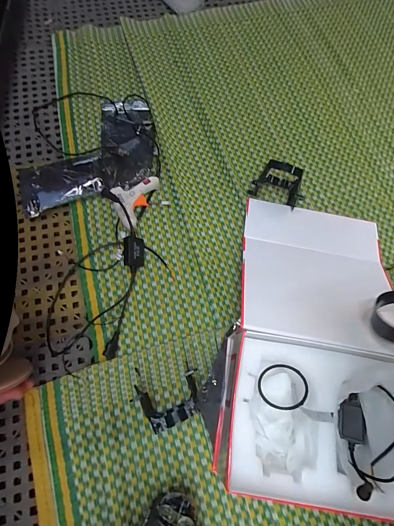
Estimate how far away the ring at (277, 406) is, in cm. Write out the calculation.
Edge pixels: (257, 387), (308, 387)
True span ≈ 8.4 cm
Apparent span = 308 − 257 = 51 px
Focal length ≈ 280 px
Distance = focal length × true span ÷ apparent span = 280 × 8.4 ÷ 51 = 46.1 cm
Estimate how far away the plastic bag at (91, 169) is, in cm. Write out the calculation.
Edge pixels: (18, 175), (156, 132)
True span ≈ 32.8 cm
Apparent span = √((156 − 18)² + (175 − 132)²) = 145 px
Distance = focal length × true span ÷ apparent span = 280 × 32.8 ÷ 145 = 63.3 cm
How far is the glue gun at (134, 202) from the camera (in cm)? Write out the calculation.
Edge pixels: (113, 203), (158, 189)
True span ≈ 10.0 cm
Apparent span = √((158 − 113)² + (203 − 189)²) = 47 px
Distance = focal length × true span ÷ apparent span = 280 × 10.0 ÷ 47 = 59.6 cm
